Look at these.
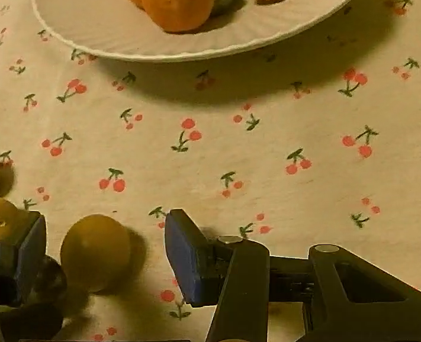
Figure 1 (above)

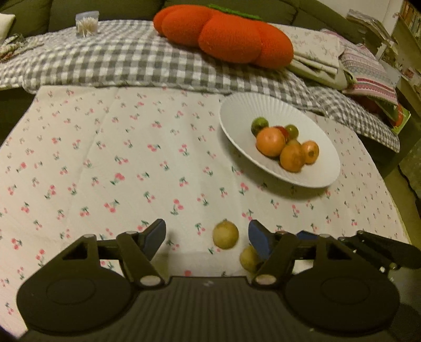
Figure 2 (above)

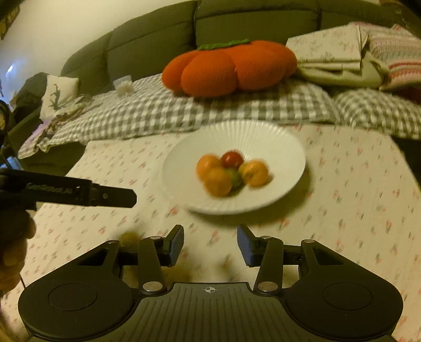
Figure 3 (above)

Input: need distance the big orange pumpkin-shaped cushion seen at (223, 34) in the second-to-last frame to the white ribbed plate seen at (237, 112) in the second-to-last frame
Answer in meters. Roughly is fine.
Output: 0.17
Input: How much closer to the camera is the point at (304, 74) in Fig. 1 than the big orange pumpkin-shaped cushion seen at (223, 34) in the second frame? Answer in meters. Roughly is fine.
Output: 0.08
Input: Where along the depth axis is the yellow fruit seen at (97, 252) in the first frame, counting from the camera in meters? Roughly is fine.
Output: 0.17
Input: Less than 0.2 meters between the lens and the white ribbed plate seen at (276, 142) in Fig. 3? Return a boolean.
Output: False
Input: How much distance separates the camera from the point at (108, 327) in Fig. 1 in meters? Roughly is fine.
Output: 0.17
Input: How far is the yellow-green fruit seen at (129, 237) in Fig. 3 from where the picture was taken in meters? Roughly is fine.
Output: 0.26
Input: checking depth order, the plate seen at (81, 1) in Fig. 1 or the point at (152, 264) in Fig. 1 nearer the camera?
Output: point at (152, 264) in Fig. 1
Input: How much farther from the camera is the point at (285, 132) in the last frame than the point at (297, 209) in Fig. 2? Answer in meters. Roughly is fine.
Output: 0.06
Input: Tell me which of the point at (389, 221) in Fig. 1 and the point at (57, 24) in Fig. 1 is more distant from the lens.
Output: point at (57, 24) in Fig. 1
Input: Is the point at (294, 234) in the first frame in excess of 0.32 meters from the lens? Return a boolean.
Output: False
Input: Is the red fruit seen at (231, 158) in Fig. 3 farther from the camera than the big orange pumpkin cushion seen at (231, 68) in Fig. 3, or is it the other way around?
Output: big orange pumpkin cushion
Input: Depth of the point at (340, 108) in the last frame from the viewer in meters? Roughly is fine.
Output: 0.39
